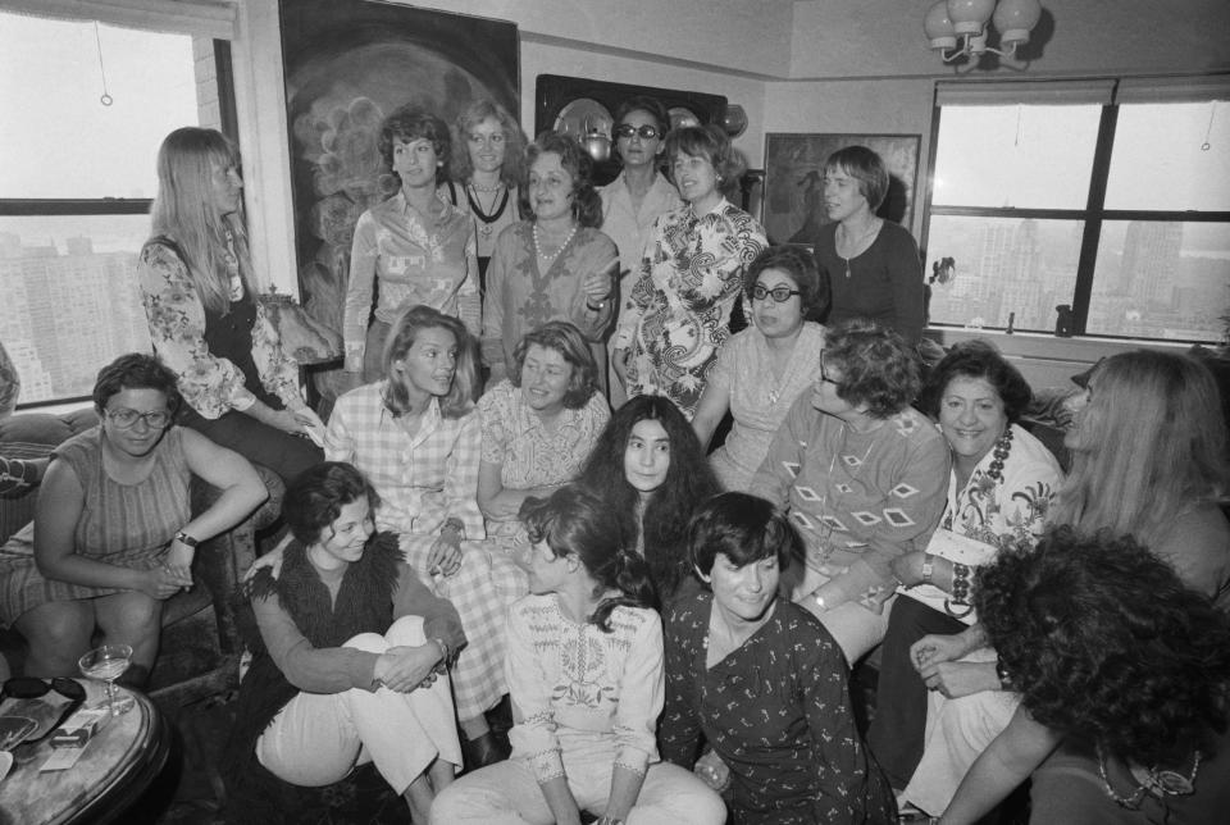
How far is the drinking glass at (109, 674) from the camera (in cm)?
203.5
